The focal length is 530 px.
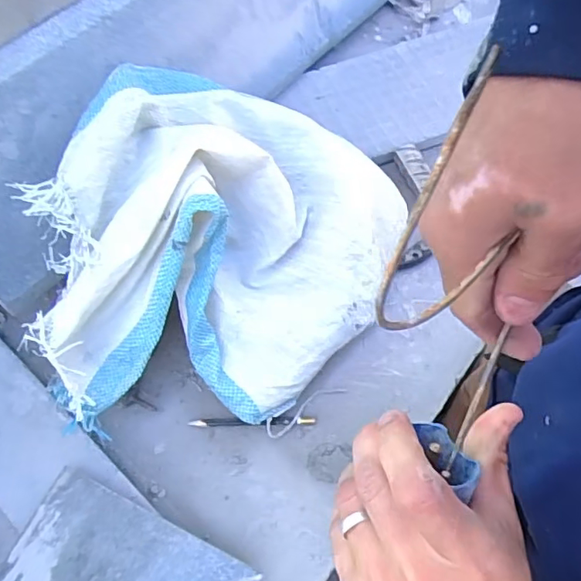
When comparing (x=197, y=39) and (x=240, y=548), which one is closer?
(x=240, y=548)

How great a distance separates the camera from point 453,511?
0.205 metres

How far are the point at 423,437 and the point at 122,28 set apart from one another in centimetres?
47.5

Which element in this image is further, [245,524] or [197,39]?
[197,39]

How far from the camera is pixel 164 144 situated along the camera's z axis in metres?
0.506

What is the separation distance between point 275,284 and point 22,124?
0.910ft

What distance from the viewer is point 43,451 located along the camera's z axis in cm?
49.3

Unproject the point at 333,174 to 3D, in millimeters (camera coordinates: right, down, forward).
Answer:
(45, -123, 563)

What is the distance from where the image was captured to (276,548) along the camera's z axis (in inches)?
18.81

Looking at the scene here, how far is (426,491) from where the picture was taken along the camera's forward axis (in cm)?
20.3

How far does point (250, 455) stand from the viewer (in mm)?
516

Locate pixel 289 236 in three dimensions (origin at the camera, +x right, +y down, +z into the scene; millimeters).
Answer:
(-1, -55, 535)

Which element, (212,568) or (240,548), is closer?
(212,568)

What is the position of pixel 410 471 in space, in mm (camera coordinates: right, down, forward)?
(47, 71, 208)

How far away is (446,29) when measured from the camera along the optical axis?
784 millimetres

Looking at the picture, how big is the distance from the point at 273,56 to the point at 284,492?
20.41 inches

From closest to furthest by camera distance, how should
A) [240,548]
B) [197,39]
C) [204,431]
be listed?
1. [240,548]
2. [204,431]
3. [197,39]

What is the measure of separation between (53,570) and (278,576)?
18.8 centimetres

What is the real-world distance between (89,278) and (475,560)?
1.168 ft

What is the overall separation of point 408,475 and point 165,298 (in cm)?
30.4

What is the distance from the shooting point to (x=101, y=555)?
0.435 m

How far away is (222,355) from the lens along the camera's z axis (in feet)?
1.672

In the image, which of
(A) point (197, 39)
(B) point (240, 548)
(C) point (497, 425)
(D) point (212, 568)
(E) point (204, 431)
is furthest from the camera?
(A) point (197, 39)
